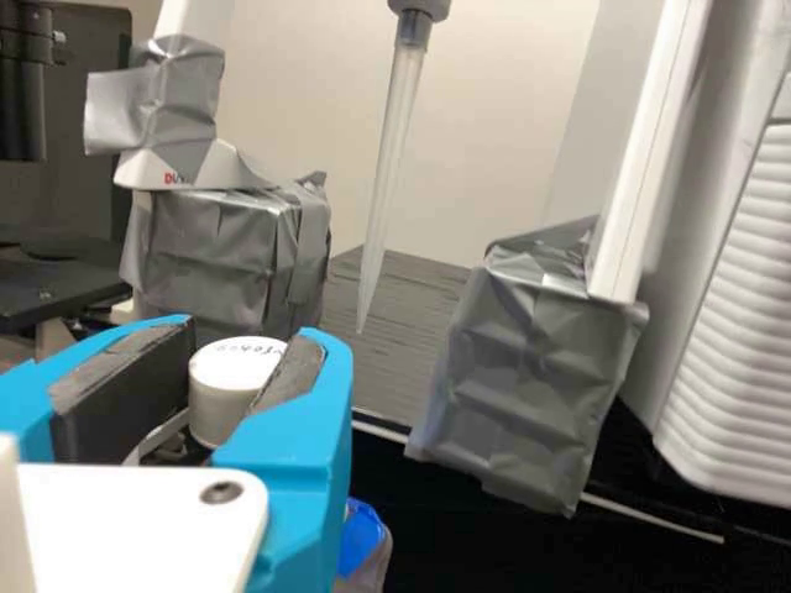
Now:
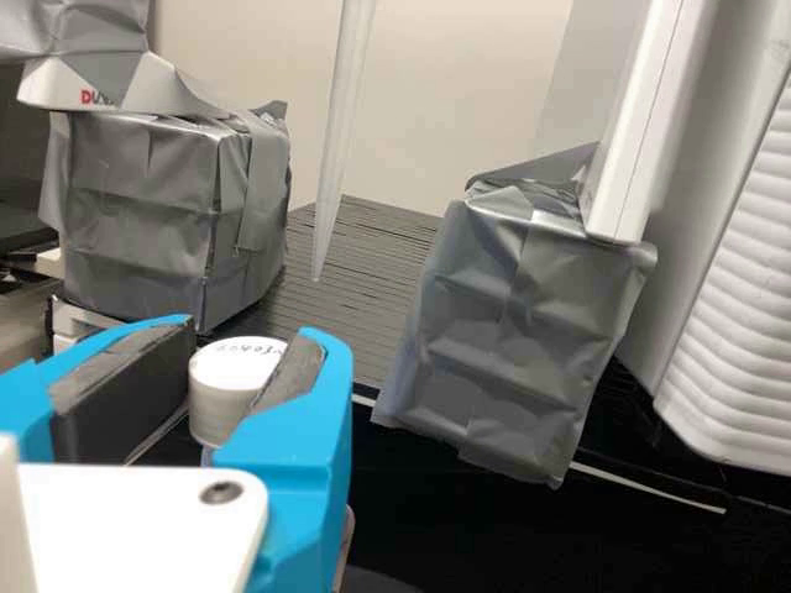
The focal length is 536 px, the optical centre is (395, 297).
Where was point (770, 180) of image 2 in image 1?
[740, 254]
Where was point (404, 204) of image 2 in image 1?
[424, 252]
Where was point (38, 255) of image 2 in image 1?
[113, 307]
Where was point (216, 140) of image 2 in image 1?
[276, 214]
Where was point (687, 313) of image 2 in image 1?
[678, 361]
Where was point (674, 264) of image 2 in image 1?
[666, 318]
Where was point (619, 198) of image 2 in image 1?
[614, 267]
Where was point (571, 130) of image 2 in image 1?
[578, 194]
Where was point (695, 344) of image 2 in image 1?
[685, 388]
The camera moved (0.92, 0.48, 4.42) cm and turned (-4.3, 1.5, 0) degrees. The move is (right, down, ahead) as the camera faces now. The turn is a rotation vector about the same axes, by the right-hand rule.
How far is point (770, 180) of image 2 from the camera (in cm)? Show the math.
Match in image 1: (740, 254)
Lens distortion: small
Without the rotation = (740, 254) rotated by (4.3, -1.5, 0) degrees = (723, 214)
Shift in x = 723 - 770 = -47 px
Pixels from centre = 723 - 395 = 328 px
Depth = (focal length × move right - pixels from centre × move ahead) / shift = (536 × 0.92 - 328 × 4.42) / (-47) = (493.12 - 1449.76) / (-47) = -956.64 / (-47) = 20.4 cm
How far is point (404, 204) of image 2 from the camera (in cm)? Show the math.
Match in image 1: (424, 252)
Lens distortion: small
Without the rotation = (424, 252) rotated by (4.3, -1.5, 0) degrees = (410, 211)
Shift in y = 211 - 204 = 7 px, too small to triangulate
Estimated depth ≈ 79.9 cm
